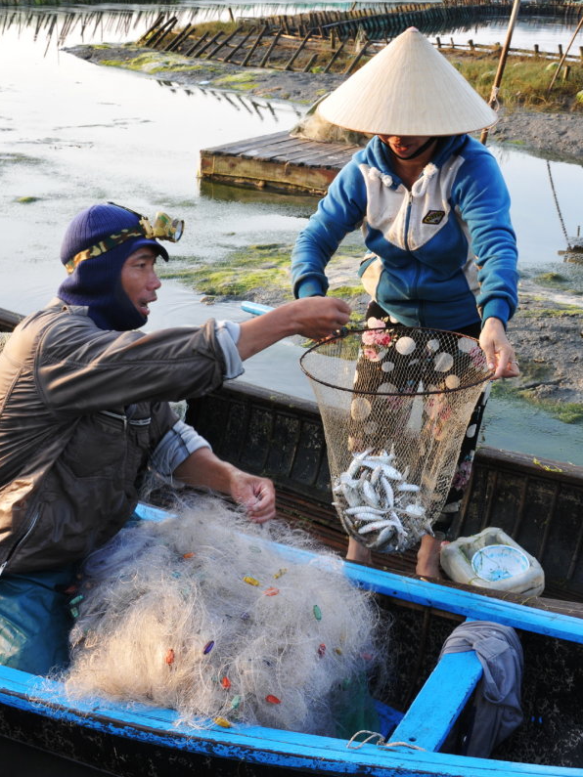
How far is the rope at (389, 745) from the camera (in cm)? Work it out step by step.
Endpoints: (347, 742), (426, 751)
Real size ≈ 22.0 cm
Size in pixels = √((426 − 347)² + (751 − 742)²) = 80 px
Focal length ≈ 880 px
Distance from the camera = focal length × real size / size in pixels = 880 × 22.0 / 80 = 242.0 cm
